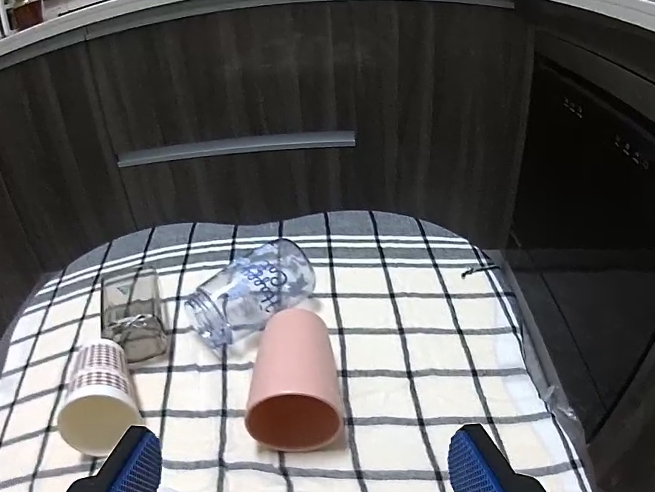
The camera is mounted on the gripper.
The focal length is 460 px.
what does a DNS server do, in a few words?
Translates domain names to IP addresses
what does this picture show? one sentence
A gripper's view of a few cups and clear containers on a cloth-covered surface in front of dark cabinets.
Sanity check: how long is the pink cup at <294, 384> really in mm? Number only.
121
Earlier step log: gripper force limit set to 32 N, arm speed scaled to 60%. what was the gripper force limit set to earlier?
The gripper force limit was set to 32 N.
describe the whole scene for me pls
A table covered with a checked cloth has several drinking vessels on it, including a pink cup, a patterned paper-style cup, a clear glass and a clear jar lying on its side. Dark wood-grain cabinets stand behind it, with a glossy black panel on the right. Two blue and black gripper fingertips show at the bottom edge.
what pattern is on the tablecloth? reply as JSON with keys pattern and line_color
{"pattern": "checked grid", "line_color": "dark"}
